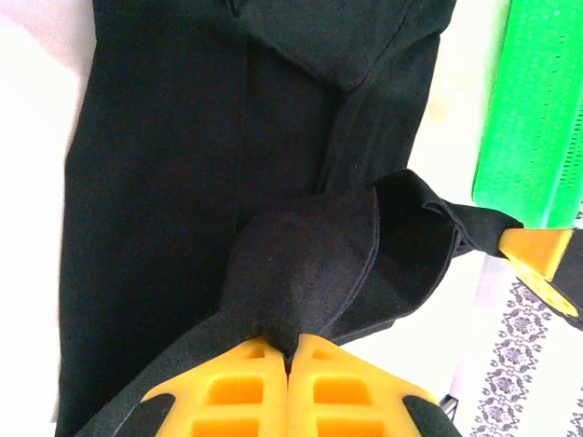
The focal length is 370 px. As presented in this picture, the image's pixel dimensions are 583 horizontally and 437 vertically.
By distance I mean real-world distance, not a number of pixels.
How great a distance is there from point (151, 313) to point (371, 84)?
8.39 inches

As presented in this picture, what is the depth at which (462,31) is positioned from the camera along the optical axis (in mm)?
383

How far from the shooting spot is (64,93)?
148 mm

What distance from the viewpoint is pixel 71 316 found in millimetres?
163

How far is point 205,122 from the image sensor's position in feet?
0.618

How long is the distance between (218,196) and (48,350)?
0.110 metres

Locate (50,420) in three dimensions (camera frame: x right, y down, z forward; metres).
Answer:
(-0.117, 0.098, 0.173)

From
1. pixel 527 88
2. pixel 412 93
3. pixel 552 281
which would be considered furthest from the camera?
pixel 527 88

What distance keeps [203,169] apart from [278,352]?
13.4 cm

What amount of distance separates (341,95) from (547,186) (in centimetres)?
30.7

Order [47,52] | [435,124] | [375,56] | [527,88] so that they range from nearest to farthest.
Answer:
1. [47,52]
2. [375,56]
3. [435,124]
4. [527,88]

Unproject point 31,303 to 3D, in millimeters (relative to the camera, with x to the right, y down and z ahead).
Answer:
(-114, 37, 156)

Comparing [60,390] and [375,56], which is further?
[375,56]

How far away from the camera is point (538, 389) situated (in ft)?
2.084

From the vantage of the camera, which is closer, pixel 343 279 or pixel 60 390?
pixel 343 279

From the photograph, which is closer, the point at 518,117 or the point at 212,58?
the point at 212,58

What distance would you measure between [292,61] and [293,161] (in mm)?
61

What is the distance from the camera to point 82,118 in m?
0.152

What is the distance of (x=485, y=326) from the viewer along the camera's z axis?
692 millimetres

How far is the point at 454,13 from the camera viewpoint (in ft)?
1.187

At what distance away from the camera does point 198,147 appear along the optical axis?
190mm

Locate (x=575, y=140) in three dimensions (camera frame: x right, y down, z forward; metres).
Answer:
(0.444, -0.123, 0.577)
